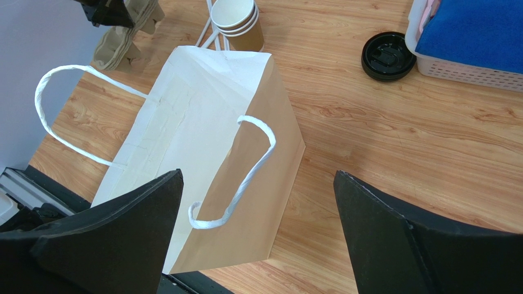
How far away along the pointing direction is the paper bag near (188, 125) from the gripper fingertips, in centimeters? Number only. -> 15.1
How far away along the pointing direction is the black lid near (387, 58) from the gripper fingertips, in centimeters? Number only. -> 34.0
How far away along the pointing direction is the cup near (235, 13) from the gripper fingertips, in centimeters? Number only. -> 41.8
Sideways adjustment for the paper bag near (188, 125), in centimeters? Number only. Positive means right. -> -8.9
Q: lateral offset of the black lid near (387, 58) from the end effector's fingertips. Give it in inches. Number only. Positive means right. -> 9.1
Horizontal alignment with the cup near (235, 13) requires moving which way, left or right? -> left
